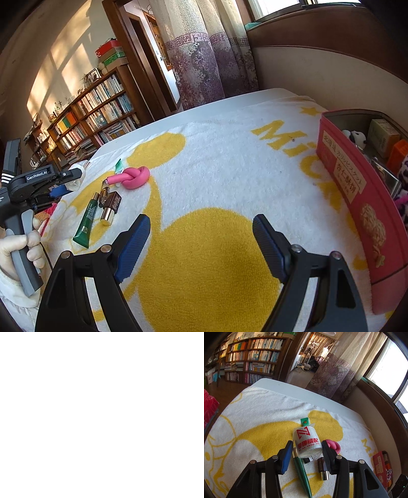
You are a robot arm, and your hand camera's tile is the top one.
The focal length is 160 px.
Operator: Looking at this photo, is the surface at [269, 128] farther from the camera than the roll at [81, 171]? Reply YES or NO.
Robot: YES
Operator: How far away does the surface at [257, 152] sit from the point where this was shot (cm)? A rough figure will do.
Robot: 22cm
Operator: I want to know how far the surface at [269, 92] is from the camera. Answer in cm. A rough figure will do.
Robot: 43cm
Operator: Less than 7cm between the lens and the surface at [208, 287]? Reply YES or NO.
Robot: NO
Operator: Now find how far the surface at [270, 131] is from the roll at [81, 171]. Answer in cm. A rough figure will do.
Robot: 34cm
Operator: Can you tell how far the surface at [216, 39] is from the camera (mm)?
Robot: 559mm
